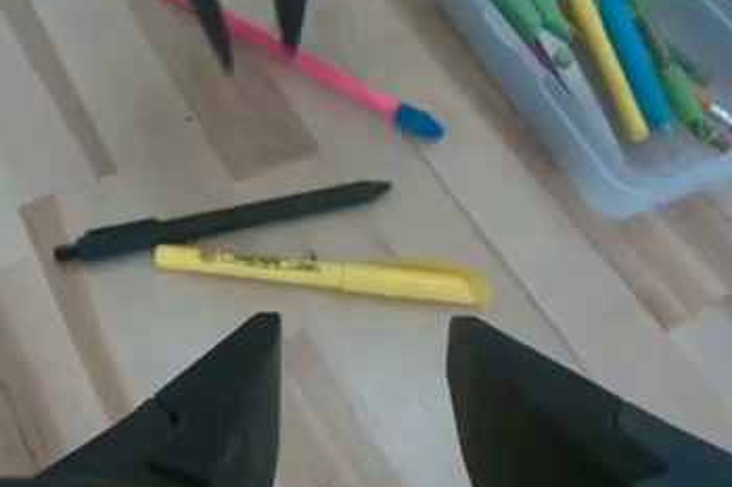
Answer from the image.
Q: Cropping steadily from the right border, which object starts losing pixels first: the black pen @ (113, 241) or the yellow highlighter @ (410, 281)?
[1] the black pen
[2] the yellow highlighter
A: [2] the yellow highlighter
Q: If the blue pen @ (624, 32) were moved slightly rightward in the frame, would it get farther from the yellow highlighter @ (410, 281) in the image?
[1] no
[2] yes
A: [2] yes
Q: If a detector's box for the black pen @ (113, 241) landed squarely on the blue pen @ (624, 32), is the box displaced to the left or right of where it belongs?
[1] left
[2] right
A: [2] right
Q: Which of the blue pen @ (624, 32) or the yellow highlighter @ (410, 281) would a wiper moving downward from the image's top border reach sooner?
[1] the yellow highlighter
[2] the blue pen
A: [2] the blue pen
